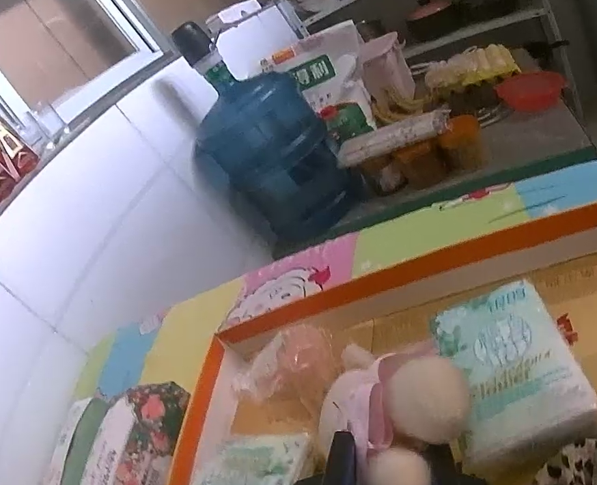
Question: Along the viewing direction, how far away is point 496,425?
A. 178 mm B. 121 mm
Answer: B.

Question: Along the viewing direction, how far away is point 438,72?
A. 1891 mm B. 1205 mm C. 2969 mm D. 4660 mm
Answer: B.

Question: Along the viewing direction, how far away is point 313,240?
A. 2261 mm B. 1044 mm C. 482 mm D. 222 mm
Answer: B.

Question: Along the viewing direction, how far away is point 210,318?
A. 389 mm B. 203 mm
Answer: A.

